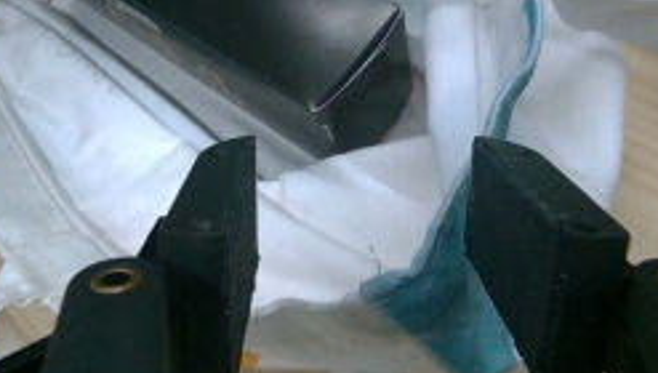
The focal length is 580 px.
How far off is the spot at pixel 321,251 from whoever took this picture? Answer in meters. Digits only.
0.180
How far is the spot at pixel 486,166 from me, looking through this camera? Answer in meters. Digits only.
0.091
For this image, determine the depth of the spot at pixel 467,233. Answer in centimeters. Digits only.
9.8
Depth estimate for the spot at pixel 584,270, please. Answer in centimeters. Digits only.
7.2
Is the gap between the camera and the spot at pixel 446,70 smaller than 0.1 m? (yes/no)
No.
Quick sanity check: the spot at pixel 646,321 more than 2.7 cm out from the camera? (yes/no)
Yes.
